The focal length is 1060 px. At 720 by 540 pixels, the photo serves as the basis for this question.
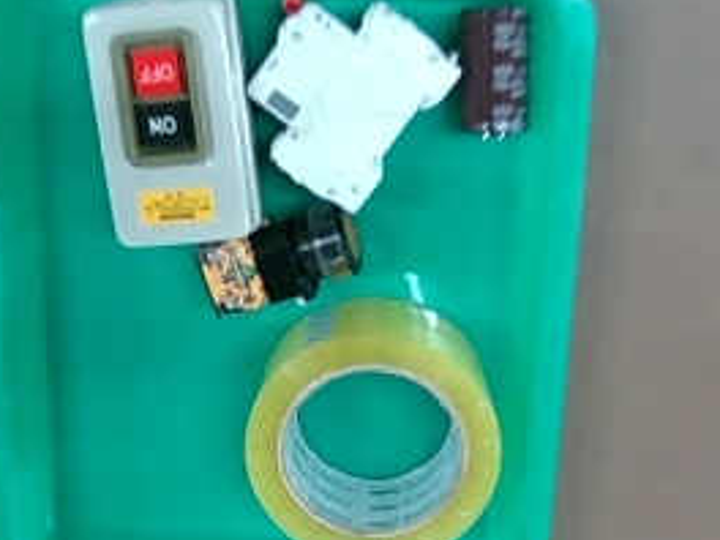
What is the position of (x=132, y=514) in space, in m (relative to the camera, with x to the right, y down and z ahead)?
(-0.113, 0.121, 0.519)

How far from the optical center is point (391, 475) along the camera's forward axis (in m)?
0.512

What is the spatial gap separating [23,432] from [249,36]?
21.1 cm

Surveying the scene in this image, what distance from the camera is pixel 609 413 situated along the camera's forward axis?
1.647ft

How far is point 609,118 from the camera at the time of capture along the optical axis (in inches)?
18.20

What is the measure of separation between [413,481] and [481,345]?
7.2 cm

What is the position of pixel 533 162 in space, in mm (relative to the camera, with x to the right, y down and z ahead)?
(74, -46, 458)

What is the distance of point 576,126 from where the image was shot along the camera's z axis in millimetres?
439

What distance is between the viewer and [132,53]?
406 millimetres

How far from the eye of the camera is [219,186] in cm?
42.3

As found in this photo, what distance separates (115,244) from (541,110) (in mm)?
197

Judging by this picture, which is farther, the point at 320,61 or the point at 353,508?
the point at 353,508

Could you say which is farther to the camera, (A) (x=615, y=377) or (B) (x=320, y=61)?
(A) (x=615, y=377)

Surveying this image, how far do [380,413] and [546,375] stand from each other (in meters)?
0.083

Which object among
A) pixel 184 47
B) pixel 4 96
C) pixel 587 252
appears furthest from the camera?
pixel 587 252

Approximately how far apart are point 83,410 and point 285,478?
0.368 ft

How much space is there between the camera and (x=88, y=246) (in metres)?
0.479

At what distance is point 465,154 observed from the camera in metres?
0.466

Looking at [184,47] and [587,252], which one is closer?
[184,47]

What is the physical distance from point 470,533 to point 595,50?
0.236 m

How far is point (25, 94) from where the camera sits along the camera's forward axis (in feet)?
1.492

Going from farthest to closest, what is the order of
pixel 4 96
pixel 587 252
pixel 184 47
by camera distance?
1. pixel 587 252
2. pixel 4 96
3. pixel 184 47

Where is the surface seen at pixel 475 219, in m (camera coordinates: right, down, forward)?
(0.051, -0.022, 0.474)
